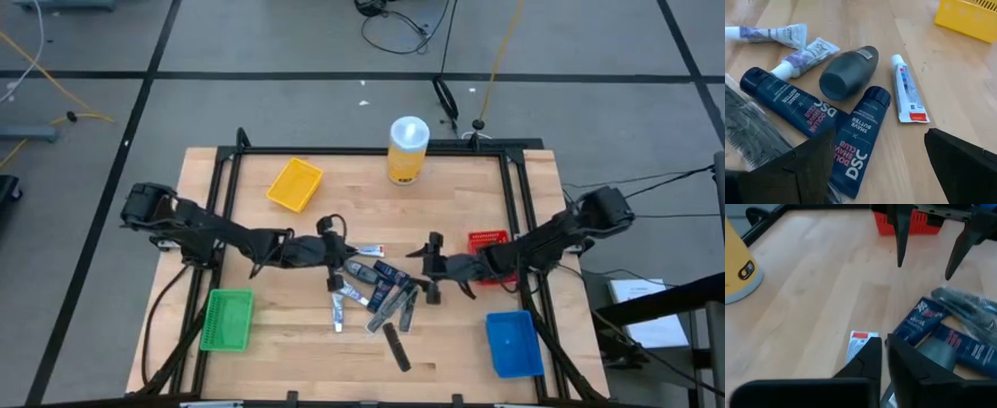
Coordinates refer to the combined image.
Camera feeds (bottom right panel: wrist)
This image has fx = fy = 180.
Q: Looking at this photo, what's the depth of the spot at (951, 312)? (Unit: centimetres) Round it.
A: about 24 centimetres
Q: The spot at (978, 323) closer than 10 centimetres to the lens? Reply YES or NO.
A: NO
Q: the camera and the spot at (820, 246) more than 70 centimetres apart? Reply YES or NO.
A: NO
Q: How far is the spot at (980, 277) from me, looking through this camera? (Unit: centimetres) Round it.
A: about 28 centimetres
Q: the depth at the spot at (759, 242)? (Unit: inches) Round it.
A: about 18 inches
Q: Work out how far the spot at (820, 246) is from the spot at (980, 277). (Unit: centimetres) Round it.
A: about 31 centimetres
